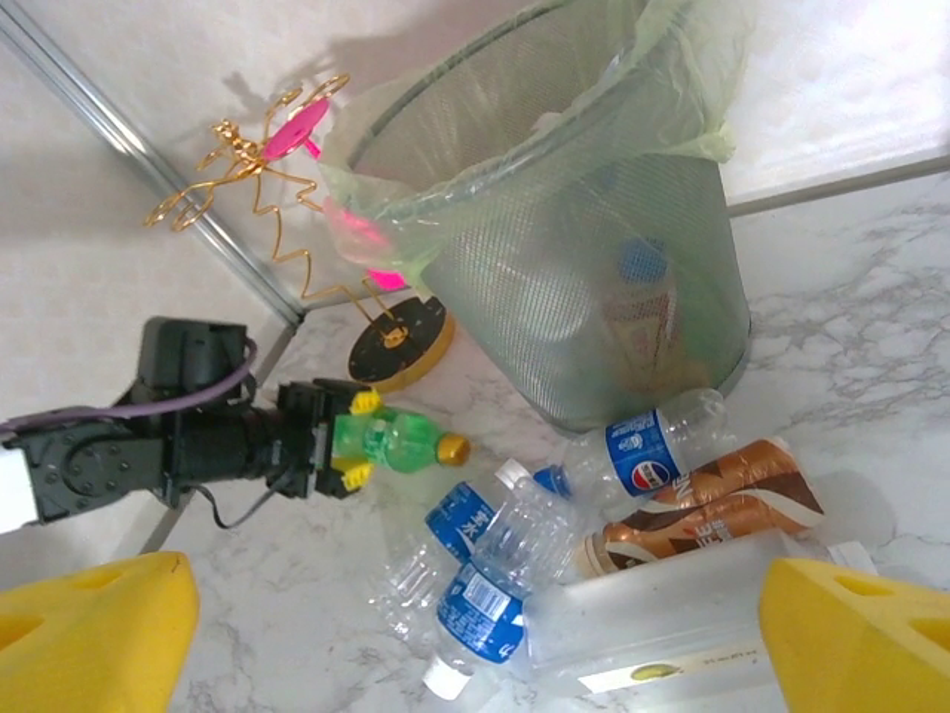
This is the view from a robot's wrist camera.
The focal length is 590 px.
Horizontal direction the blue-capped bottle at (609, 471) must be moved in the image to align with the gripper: left.
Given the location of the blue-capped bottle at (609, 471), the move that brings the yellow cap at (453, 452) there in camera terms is 11.9 cm to the right, 0.1 cm down and 8.8 cm back.
